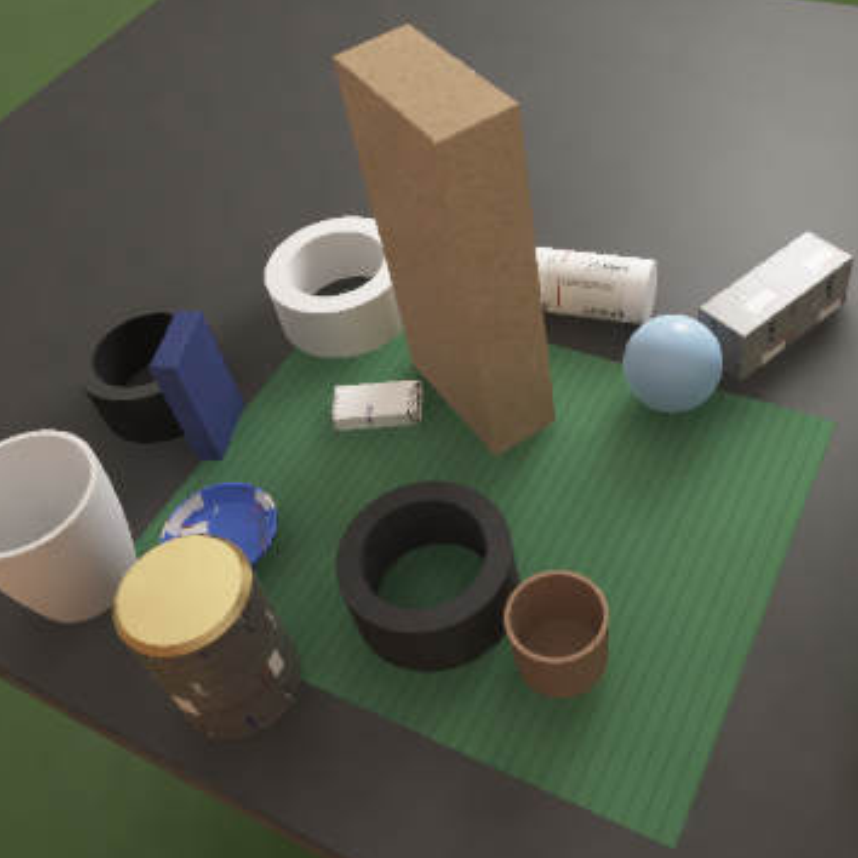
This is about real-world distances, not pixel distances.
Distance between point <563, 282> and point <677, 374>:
0.13 m
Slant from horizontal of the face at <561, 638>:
0 degrees
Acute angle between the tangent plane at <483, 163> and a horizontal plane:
90 degrees
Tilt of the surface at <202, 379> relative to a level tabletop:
90 degrees
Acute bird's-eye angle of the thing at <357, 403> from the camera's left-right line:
2 degrees
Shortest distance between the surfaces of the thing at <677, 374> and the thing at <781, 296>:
0.01 m
